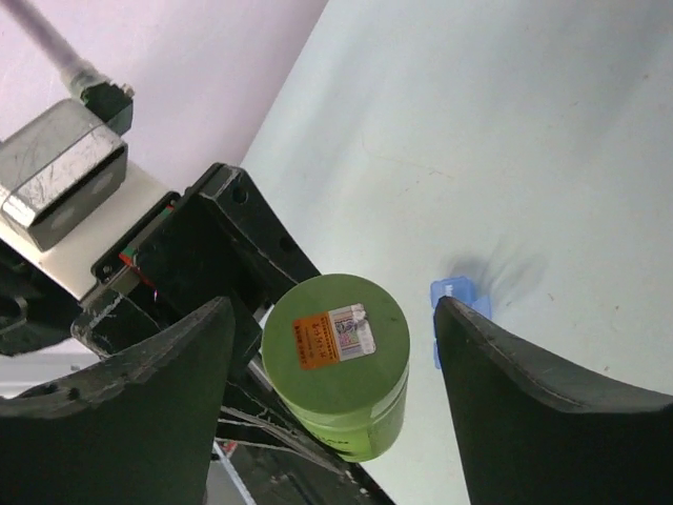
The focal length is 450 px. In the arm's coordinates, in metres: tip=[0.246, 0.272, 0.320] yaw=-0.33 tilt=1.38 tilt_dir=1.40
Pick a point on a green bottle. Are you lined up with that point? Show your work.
Green bottle: at (337, 331)
Spot straight below the gripper: (339, 308)
Offset right in the image ≈ -0.001 m
Offset up in the image ≈ -0.008 m
Image right, in the arm's axes = (cos(yaw), sin(yaw)) = (cos(-0.33), sin(-0.33)) = (0.946, -0.324)
Image up, in the arm's axes = (-sin(yaw), cos(yaw)) = (0.324, 0.946)
Move = offset right · image right + offset up · image up = -0.001 · (0.946, -0.324) + (-0.008) · (0.324, 0.946) = (-0.004, -0.007) m
Goal = tip + move = (0.246, 0.272) + (-0.004, -0.007) = (0.242, 0.265) m
Distance to move = √((-0.004)² + (-0.007)²) = 0.008 m
Lined up (within 0.02 m)? 0.008 < 0.02, so yes
